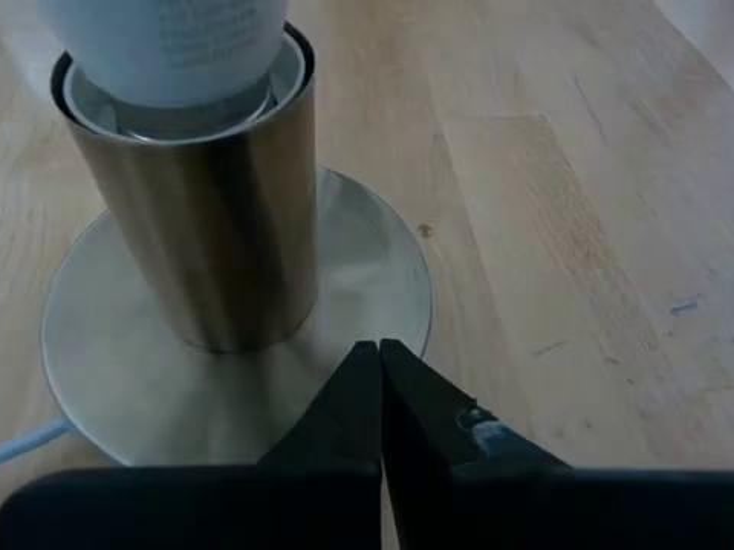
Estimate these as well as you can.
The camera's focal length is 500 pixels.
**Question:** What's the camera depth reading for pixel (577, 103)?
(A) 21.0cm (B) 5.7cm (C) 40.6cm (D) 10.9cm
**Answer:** (A) 21.0cm

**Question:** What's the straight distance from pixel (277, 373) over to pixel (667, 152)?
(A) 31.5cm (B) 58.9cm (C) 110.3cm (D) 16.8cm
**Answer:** (D) 16.8cm

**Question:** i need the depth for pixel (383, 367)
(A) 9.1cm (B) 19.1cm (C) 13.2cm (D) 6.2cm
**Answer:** (A) 9.1cm

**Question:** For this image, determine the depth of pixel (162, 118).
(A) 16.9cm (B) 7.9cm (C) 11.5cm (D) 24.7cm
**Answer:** (B) 7.9cm

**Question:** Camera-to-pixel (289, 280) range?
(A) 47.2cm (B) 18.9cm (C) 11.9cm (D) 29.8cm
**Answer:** (C) 11.9cm

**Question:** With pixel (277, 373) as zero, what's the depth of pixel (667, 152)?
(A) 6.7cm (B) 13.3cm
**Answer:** (A) 6.7cm

